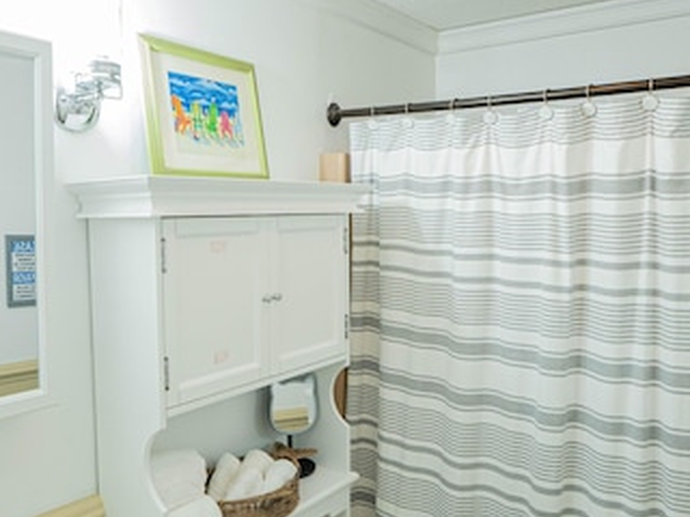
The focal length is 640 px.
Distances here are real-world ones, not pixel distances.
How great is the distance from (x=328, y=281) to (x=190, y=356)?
538mm

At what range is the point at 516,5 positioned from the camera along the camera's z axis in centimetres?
238

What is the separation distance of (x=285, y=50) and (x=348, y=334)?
0.89 m

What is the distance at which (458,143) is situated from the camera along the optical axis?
6.43ft

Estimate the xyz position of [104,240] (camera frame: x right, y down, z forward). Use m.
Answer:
(-0.54, -0.04, 1.37)

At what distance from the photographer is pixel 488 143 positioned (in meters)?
1.93

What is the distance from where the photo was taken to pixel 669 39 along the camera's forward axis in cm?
239

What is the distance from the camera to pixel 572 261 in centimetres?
185

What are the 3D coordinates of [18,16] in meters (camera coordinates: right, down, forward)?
(-0.68, -0.51, 1.24)

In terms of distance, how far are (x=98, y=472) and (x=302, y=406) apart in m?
0.63

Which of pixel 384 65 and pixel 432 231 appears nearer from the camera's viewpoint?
pixel 432 231

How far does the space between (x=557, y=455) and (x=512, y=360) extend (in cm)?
28

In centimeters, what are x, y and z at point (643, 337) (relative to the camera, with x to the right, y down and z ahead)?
(75, 20, 178)

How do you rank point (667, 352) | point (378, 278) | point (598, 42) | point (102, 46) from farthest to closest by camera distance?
point (598, 42), point (378, 278), point (667, 352), point (102, 46)

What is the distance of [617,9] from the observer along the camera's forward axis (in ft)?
7.92

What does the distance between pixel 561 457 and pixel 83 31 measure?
5.52 ft

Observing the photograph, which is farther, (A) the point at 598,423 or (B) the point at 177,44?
(A) the point at 598,423

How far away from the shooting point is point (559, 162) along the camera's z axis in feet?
6.03

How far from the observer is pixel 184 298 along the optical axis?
1.35 meters

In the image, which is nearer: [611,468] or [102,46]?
[102,46]

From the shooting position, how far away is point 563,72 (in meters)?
2.56

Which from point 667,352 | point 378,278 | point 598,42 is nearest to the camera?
point 667,352

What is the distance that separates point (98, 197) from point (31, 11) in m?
0.42
